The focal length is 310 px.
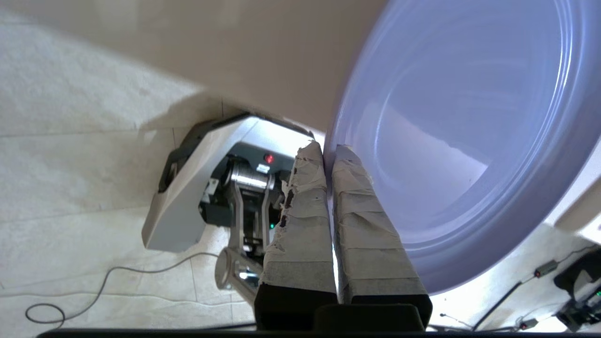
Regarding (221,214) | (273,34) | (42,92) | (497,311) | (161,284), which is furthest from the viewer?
(497,311)

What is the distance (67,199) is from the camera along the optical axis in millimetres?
1121

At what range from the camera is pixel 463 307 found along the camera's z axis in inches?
104.05

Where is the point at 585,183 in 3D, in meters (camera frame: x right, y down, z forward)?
(0.406, 0.016, 0.430)

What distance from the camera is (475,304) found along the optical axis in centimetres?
270.2

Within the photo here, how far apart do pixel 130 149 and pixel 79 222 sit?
0.381 meters

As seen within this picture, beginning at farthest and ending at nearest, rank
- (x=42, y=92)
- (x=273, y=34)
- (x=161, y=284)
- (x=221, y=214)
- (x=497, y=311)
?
(x=497, y=311)
(x=161, y=284)
(x=221, y=214)
(x=42, y=92)
(x=273, y=34)

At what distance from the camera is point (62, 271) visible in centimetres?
127.0

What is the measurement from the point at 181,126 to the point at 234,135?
297mm

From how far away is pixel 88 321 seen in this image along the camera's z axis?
57.18 inches

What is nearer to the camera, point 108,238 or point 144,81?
point 144,81

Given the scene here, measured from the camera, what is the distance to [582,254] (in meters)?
2.845

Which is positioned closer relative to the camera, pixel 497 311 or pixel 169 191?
pixel 169 191

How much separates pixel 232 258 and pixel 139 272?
0.809 m

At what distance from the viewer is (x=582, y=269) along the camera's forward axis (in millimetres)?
2922

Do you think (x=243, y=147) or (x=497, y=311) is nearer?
(x=243, y=147)

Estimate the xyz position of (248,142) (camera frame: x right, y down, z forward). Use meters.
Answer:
(-0.166, -0.094, 0.964)

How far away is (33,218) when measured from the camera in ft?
3.672

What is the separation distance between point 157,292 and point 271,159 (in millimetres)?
993

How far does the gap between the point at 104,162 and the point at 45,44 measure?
15.87 inches

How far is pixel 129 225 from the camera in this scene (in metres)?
1.255

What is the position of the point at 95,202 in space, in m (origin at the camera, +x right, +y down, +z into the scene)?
(-0.787, 0.115, 1.158)

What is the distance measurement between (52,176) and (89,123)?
0.822 feet
